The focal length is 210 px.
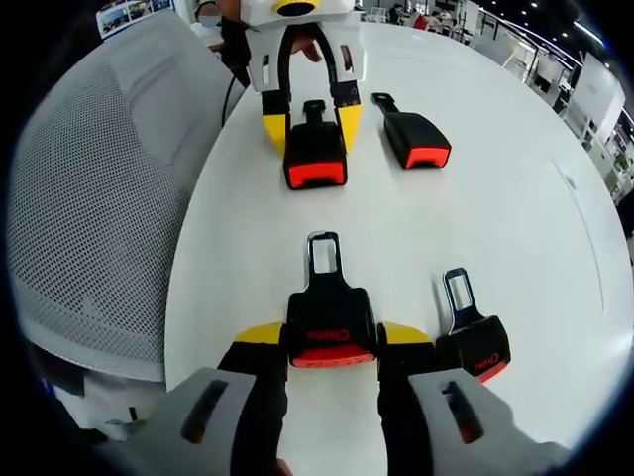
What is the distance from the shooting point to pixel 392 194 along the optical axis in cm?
17.2

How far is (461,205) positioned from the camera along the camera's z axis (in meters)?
0.165

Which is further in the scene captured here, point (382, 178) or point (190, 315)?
point (382, 178)

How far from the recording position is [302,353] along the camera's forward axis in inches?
4.10

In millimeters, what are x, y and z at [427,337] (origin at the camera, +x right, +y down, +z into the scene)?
(49, 47, 82)

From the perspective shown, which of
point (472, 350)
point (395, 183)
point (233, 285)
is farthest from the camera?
point (395, 183)

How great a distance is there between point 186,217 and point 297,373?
17.0 centimetres

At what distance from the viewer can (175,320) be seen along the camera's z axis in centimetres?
13.0

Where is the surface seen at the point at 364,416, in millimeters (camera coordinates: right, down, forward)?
(26, 117, 100)

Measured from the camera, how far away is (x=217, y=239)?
16.2 centimetres

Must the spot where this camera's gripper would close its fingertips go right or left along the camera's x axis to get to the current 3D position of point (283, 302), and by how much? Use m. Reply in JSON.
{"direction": "left", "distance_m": 0.031}

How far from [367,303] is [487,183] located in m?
0.195

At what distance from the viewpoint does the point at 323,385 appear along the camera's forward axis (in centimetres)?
11.2

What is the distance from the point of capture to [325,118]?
8.77 inches

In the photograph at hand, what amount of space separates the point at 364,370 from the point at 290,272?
0.279 ft

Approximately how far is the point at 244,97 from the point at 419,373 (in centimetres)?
40.1

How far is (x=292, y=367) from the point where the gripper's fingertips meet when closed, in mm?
34

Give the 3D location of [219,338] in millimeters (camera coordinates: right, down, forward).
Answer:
(-75, 72, 126)

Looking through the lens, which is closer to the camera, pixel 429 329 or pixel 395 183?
pixel 429 329

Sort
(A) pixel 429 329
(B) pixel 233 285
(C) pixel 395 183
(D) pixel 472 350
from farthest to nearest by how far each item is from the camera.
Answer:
(C) pixel 395 183 > (B) pixel 233 285 > (A) pixel 429 329 > (D) pixel 472 350

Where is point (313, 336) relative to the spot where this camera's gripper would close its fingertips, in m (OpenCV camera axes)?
(-0.010, -0.007, -0.017)

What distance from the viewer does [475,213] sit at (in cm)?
16.1

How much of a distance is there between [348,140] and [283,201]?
0.081 m

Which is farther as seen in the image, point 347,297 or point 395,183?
point 395,183

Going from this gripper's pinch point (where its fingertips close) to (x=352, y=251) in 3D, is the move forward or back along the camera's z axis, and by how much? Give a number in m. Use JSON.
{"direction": "forward", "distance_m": 0.026}

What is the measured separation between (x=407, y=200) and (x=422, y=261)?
0.055 metres

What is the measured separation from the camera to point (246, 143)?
0.217 meters
